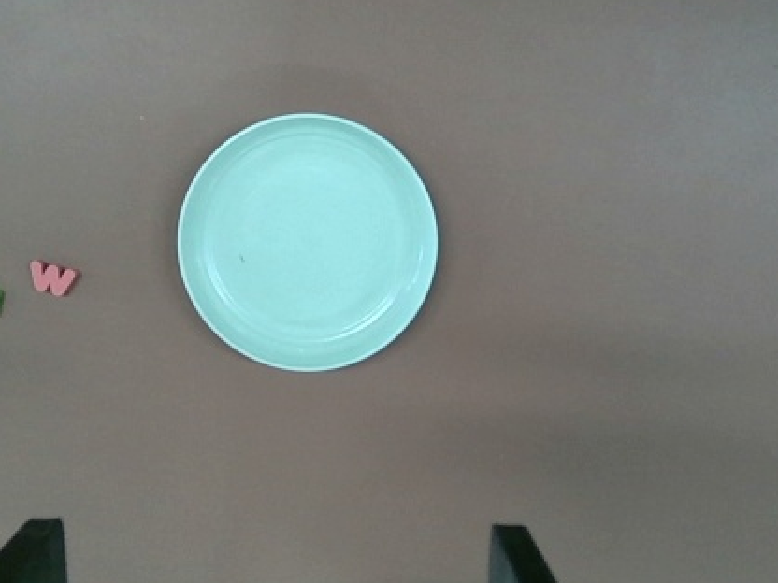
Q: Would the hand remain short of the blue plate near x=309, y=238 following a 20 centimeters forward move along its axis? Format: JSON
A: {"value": true}
